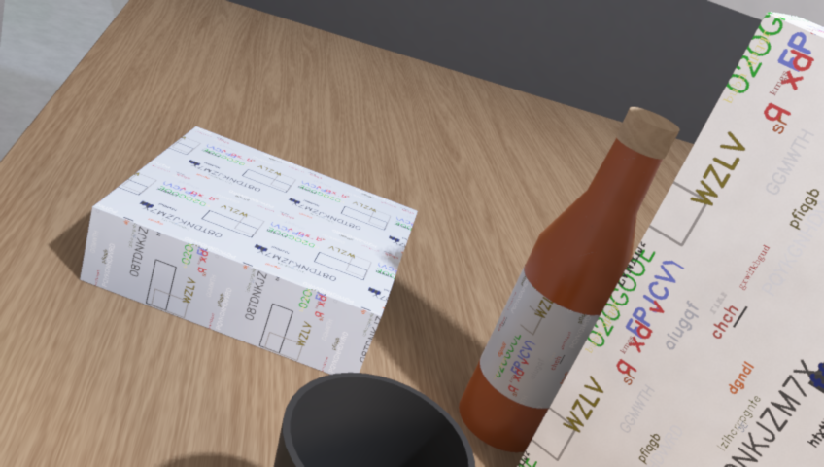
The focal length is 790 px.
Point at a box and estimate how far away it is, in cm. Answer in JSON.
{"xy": [252, 249], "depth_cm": 51.4}
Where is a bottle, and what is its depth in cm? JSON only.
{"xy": [564, 290], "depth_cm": 46.2}
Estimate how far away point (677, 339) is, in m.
0.402
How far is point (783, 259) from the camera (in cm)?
36.4
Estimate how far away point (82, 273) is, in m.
0.519
